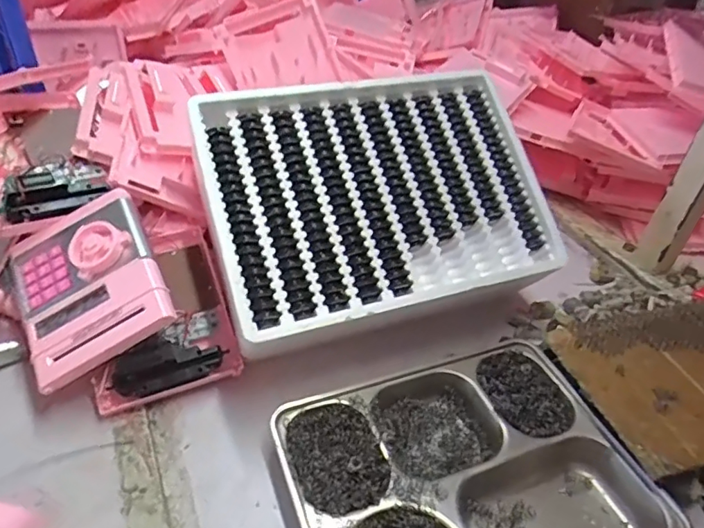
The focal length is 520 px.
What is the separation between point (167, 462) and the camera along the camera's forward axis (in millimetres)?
442

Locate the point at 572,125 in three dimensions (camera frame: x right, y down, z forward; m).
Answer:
(0.306, -0.193, 0.716)

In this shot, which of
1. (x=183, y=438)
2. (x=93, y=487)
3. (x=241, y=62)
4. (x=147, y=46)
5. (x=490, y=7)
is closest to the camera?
(x=93, y=487)

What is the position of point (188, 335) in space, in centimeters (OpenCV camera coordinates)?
(-16.0, 6.9, 50.4)

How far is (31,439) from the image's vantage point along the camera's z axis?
1.443 feet

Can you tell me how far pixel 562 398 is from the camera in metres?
0.488

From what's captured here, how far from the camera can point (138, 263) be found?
47.6 cm

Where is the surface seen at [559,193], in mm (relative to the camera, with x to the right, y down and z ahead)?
(343, -116, 851)

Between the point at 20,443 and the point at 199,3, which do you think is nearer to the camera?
the point at 20,443

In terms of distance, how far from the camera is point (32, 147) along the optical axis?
54.3 cm

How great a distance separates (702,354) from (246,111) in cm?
51.4

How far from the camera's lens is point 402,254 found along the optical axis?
1.672 ft

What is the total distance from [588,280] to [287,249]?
420 millimetres

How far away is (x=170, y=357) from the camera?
474 millimetres

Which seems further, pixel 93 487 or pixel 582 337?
pixel 582 337

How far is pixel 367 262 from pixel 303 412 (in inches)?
5.96

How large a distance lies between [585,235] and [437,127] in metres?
0.328

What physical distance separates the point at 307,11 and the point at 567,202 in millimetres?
487

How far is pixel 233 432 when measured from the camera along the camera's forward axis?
47.3 cm

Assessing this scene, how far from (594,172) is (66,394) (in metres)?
0.758

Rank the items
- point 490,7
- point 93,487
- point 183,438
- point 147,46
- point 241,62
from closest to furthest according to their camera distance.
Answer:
point 93,487, point 183,438, point 241,62, point 147,46, point 490,7

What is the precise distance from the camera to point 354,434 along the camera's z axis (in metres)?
0.431

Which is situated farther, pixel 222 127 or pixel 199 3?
pixel 199 3
